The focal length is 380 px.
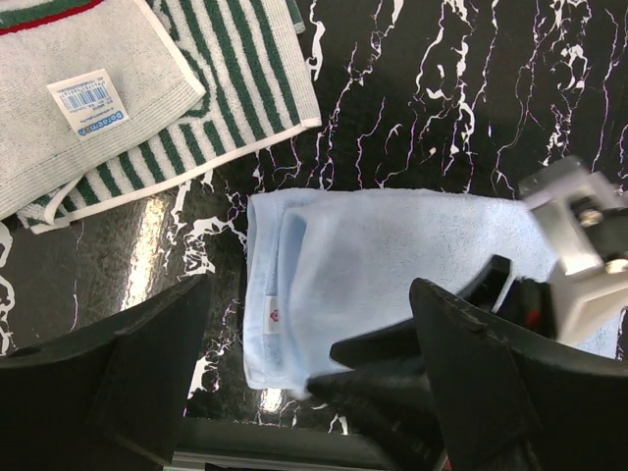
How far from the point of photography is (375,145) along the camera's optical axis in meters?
0.32

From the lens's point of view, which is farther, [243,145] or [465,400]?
[243,145]

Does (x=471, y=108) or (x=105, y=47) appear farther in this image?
(x=471, y=108)

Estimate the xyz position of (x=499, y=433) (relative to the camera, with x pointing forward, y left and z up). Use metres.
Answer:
(0.080, -0.039, -0.041)

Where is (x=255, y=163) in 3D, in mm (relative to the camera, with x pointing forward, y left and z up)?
(296, 46, 59)

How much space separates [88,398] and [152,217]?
9.10 inches

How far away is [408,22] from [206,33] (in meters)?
0.16

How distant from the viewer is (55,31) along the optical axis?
238 mm

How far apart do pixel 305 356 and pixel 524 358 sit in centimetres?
24.3

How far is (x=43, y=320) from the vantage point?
27.2 cm

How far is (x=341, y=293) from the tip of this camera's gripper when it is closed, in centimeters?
15.1

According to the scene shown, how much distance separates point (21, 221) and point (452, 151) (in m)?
0.34

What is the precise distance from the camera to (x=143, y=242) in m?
0.28

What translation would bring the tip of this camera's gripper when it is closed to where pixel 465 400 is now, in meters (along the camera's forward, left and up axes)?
(-0.051, -0.041, -0.023)

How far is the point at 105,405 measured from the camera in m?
0.07

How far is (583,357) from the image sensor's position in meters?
0.07

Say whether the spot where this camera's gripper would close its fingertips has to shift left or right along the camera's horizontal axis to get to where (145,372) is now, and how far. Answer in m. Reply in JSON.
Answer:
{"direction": "left", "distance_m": 0.040}

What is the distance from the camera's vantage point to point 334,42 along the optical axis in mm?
302

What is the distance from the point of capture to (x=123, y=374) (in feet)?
0.27

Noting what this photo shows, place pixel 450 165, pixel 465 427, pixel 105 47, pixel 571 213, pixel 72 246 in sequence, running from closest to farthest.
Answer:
1. pixel 465 427
2. pixel 571 213
3. pixel 105 47
4. pixel 72 246
5. pixel 450 165

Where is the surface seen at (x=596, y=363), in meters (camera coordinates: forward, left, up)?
(0.070, -0.052, -0.023)

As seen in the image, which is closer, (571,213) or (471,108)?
(571,213)

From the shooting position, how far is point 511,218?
0.34 m

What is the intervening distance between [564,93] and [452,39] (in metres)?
0.12

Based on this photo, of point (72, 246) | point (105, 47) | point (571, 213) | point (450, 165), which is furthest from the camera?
point (450, 165)

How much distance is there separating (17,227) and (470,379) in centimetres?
30.1

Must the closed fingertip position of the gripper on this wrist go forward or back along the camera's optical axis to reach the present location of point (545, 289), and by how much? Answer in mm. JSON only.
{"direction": "forward", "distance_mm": 30}
